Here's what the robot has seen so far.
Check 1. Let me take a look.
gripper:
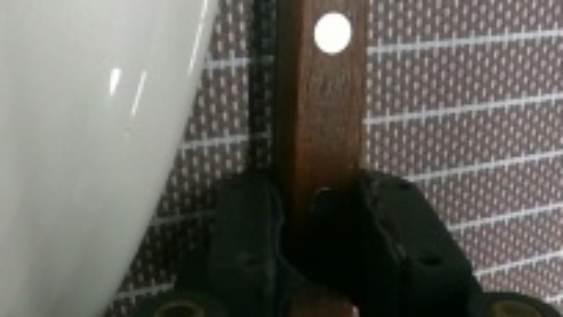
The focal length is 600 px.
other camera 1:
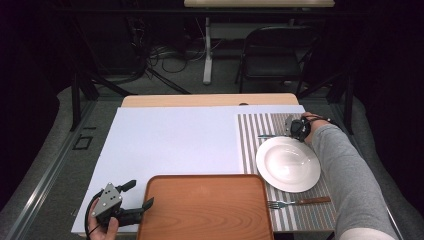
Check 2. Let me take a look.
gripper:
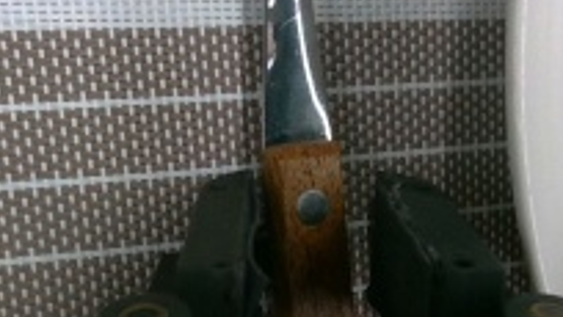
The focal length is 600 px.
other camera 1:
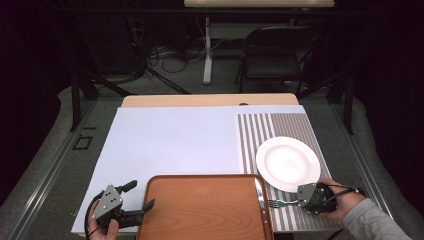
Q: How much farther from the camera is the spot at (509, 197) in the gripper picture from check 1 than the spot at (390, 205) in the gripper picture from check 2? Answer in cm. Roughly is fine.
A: 4 cm
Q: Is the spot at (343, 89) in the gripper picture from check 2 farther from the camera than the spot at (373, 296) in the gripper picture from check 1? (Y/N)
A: Y
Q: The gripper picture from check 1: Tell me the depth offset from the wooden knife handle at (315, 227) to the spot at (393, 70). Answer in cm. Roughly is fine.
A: roughly 2 cm
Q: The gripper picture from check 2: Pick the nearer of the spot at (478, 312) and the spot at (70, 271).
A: the spot at (478, 312)
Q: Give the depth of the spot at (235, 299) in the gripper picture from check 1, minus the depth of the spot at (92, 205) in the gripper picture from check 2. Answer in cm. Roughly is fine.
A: -3 cm
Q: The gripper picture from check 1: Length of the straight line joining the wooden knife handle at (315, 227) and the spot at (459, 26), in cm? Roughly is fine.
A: roughly 5 cm
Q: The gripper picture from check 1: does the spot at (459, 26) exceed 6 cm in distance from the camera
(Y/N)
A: Y
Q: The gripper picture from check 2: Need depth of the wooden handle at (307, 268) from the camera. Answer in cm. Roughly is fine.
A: roughly 9 cm
